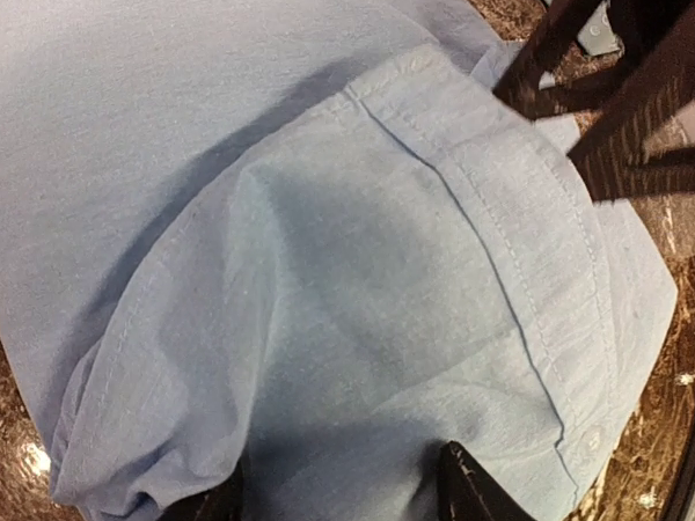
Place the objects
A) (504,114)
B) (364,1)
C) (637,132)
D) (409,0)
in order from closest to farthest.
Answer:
1. (637,132)
2. (504,114)
3. (364,1)
4. (409,0)

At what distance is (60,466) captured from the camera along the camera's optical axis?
0.070 metres

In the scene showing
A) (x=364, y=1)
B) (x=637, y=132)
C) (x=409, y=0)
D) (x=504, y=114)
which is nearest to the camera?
(x=637, y=132)

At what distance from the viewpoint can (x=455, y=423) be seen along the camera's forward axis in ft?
0.306

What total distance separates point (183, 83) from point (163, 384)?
0.088 m

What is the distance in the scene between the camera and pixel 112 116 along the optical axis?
96 millimetres

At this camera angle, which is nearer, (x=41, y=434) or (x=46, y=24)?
(x=41, y=434)

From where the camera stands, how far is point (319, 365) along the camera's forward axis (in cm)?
9.2

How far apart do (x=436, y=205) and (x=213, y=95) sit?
0.249ft

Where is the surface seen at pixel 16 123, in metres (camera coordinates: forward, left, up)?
(0.084, 0.098, 0.041)

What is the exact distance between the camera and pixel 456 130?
88 millimetres

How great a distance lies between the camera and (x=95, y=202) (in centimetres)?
8.9

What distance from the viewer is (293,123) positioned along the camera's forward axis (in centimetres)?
8.9

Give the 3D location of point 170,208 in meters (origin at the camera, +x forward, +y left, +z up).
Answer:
(0.097, 0.046, 0.013)

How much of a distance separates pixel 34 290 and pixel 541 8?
38.7 centimetres

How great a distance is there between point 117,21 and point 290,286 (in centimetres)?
11.0

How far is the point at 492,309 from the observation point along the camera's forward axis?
0.284 feet

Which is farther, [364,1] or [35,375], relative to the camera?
[364,1]

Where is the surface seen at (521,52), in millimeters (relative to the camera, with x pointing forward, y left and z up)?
(103, -54, 63)

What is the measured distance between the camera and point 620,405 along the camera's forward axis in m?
0.129

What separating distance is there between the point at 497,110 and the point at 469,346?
0.192ft

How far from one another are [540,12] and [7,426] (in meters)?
0.413
